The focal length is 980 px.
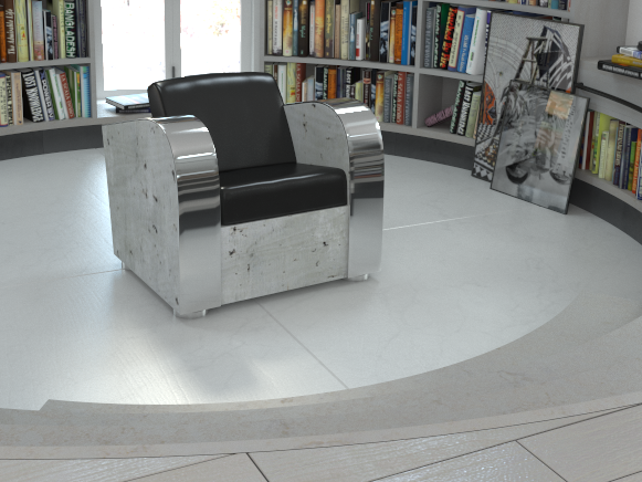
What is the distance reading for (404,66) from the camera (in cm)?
526

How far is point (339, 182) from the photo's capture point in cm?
353

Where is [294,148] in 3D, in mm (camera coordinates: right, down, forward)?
(-104, -364, 3846)

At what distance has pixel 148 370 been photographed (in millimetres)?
3027

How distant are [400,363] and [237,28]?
2964 centimetres

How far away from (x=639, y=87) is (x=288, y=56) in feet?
6.92

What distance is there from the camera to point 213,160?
3.23 metres

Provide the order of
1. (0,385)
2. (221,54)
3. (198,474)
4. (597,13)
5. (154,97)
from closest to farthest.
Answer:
(198,474) → (0,385) → (154,97) → (597,13) → (221,54)

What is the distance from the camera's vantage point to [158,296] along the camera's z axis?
11.6ft

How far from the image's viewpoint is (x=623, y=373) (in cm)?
194

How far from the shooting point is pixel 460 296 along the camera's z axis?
3.60 m

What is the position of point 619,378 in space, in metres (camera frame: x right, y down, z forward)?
(0.58, 0.26, 1.92)

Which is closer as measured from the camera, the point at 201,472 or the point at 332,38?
the point at 201,472

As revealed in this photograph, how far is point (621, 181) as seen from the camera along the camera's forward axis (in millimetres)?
4318

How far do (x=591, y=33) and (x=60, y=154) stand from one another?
2.86 metres

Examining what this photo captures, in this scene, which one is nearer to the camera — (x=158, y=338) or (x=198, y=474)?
(x=198, y=474)

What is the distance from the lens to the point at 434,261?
393 centimetres

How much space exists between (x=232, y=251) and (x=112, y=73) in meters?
27.9

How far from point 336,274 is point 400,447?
2.28 meters

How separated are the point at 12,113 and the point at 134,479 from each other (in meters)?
4.28

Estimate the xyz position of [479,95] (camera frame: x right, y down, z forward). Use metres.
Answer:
(0.83, -0.76, 5.06)

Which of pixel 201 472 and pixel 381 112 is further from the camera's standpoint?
pixel 381 112

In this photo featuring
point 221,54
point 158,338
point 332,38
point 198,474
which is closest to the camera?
point 198,474
